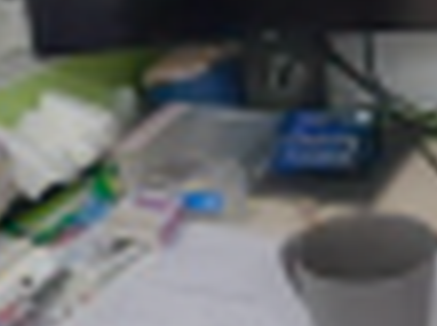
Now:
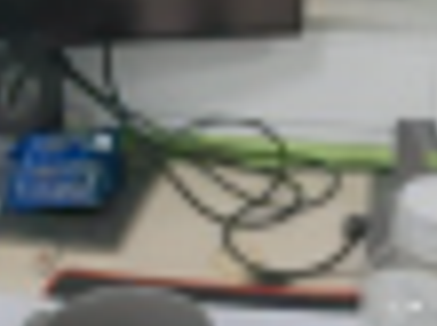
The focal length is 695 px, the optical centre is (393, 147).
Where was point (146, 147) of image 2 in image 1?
[403, 124]
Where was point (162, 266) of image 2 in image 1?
[409, 221]
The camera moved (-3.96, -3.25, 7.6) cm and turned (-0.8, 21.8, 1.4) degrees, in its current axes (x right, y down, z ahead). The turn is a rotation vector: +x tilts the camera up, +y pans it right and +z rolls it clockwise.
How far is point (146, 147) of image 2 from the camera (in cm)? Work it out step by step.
In image 1: (403, 124)
Lens distortion: too large to triangulate
Depth by eye ~ 67.9 cm
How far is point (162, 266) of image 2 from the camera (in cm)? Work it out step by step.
In image 1: (409, 221)
Lens distortion: too large to triangulate
Depth by eye ~ 53.2 cm
